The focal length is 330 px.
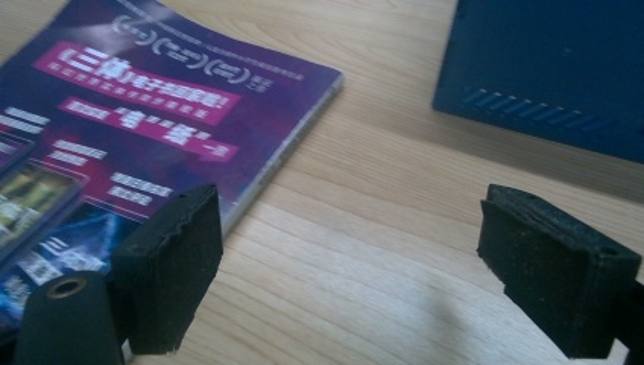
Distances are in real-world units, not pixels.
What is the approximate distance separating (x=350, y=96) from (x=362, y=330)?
12.1cm

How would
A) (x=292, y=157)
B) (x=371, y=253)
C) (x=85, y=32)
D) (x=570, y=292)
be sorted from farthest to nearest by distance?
(x=85, y=32) → (x=292, y=157) → (x=371, y=253) → (x=570, y=292)

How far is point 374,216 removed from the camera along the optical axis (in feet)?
0.467

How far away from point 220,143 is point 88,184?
0.210ft

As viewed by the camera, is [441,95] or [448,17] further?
[448,17]

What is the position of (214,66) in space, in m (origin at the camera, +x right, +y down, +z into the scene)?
(-0.063, -0.069, 0.195)

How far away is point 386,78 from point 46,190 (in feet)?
0.599

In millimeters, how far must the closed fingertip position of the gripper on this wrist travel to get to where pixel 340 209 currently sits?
34

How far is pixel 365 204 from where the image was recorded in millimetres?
146

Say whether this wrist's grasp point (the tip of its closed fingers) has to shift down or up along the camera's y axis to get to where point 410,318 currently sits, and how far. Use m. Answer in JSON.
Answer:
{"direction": "down", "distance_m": 0.043}

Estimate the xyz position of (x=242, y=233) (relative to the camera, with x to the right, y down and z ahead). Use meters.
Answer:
(-0.034, 0.022, 0.143)

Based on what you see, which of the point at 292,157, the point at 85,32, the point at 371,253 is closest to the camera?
the point at 371,253

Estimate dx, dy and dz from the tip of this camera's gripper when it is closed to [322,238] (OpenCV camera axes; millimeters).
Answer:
(-8, 17, 26)

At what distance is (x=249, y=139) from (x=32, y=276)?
104 mm

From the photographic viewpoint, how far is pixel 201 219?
0.074 m

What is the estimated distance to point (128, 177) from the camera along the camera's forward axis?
155 mm

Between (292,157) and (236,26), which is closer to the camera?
(292,157)

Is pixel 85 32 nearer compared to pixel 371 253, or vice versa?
pixel 371 253

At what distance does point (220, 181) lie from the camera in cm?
14.9

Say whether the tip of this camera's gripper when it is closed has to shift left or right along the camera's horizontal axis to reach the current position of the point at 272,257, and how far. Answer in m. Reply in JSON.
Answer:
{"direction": "left", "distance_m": 0.029}

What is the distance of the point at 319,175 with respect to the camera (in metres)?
0.157

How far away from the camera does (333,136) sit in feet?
0.556

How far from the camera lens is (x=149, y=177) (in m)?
0.154

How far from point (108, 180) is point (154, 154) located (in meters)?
0.023

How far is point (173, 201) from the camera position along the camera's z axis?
0.076 meters

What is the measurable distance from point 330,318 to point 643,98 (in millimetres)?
145

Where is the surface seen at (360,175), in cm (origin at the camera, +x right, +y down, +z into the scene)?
(1.8, -0.3, 15.5)
